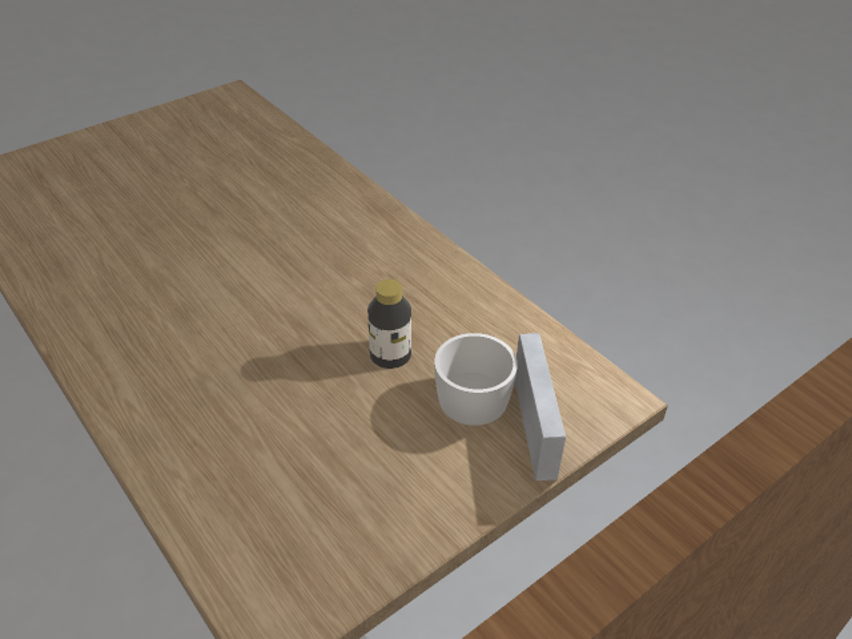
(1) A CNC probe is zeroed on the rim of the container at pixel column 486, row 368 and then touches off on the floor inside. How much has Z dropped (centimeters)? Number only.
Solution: 5.6
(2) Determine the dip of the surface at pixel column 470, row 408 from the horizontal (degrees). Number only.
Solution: 85
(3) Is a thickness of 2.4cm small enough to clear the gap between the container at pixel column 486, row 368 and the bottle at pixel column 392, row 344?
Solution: yes
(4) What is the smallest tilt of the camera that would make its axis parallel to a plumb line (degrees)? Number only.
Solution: 47
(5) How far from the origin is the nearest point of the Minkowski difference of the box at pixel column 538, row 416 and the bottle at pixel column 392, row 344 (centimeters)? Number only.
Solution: 12.7
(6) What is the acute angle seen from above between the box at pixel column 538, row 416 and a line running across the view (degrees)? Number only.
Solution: 86
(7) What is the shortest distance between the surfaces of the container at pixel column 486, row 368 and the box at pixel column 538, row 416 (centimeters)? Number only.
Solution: 0.6
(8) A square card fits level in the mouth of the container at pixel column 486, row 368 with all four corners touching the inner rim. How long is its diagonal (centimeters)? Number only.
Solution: 8.2
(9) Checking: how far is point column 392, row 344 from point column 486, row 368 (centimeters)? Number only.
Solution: 11.5
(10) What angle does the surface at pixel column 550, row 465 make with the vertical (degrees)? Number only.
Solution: 0
